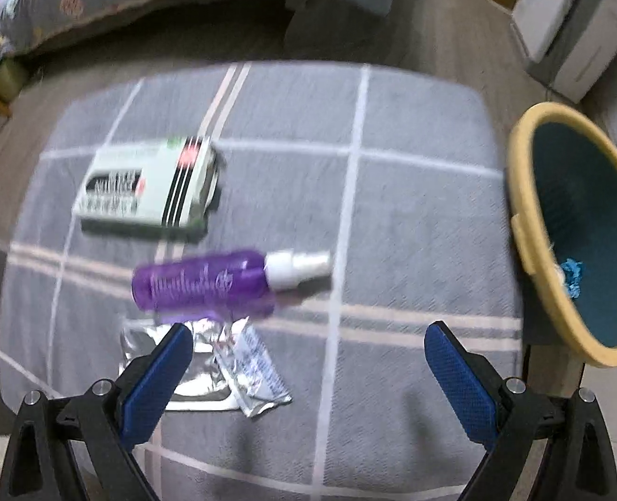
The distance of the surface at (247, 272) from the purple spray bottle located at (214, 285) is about 0.021 metres.
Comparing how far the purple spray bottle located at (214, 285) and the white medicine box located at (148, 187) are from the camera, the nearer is the purple spray bottle.
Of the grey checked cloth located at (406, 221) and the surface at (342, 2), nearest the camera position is the grey checked cloth located at (406, 221).
